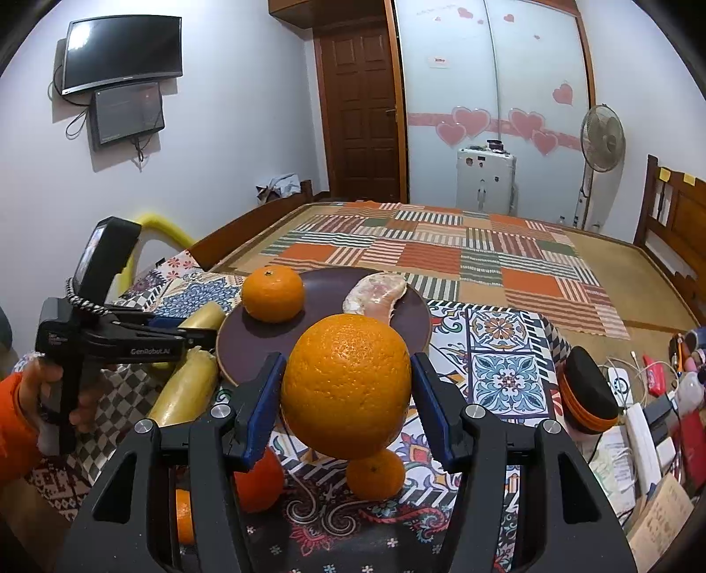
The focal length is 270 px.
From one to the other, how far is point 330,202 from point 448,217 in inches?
24.14

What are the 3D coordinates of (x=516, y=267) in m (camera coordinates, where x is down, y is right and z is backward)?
(-0.074, 0.511, -0.694)

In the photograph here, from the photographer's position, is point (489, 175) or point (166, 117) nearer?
point (166, 117)

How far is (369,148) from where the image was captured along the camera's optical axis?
243.9cm

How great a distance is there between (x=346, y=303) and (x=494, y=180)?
158.0cm

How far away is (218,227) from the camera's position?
1.594 meters

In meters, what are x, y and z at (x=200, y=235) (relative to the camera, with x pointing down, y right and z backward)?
(-0.343, -0.866, -1.453)

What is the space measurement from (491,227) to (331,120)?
87.00 inches

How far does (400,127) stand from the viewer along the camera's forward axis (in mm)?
1689

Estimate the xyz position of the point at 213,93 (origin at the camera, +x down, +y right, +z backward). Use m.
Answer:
(-1.269, -0.834, -1.241)

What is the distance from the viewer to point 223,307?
1.052 ft

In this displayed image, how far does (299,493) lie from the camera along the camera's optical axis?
0.431 ft

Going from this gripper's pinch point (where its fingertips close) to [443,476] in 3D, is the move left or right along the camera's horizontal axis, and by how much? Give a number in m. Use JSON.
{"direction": "right", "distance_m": 0.060}

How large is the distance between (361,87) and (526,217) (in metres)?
1.913

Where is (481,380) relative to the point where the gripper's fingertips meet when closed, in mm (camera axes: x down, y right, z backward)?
(35, 109, -63)

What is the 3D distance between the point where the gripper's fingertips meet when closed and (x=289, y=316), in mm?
139

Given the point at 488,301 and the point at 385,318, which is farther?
the point at 488,301

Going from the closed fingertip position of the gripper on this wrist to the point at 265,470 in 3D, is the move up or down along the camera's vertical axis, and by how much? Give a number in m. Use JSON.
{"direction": "down", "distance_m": 0.056}

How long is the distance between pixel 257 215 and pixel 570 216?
2.156 meters

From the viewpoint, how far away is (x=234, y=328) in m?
0.251

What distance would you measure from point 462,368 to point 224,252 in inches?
35.16

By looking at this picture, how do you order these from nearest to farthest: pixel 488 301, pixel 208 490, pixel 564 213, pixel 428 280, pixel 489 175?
1. pixel 208 490
2. pixel 488 301
3. pixel 428 280
4. pixel 489 175
5. pixel 564 213

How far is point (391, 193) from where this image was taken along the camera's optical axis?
261.5cm

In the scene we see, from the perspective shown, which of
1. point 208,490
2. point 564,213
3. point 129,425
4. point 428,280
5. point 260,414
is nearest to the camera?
point 208,490

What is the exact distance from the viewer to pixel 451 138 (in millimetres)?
1640

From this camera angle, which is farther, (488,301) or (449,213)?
(449,213)

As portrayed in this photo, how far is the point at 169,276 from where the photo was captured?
0.654 meters
